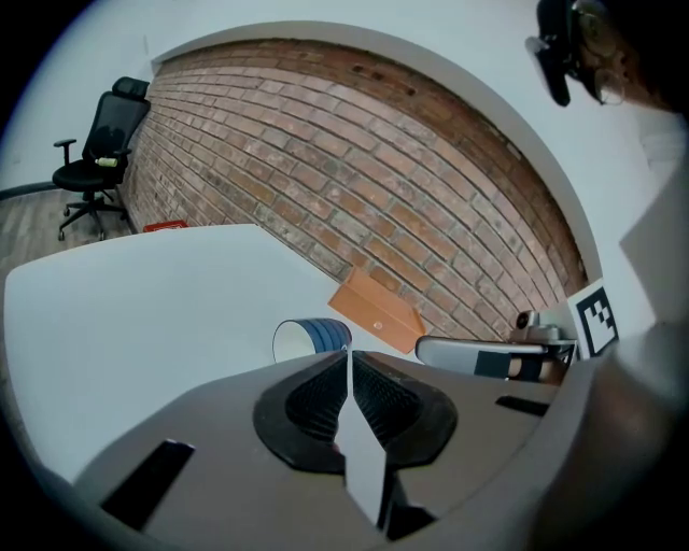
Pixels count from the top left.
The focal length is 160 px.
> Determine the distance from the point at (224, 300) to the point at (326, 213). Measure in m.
0.343
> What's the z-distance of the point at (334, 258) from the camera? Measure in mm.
478
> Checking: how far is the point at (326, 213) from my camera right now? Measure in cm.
44.6
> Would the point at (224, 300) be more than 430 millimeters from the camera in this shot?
nope
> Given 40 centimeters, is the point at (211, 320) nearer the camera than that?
yep
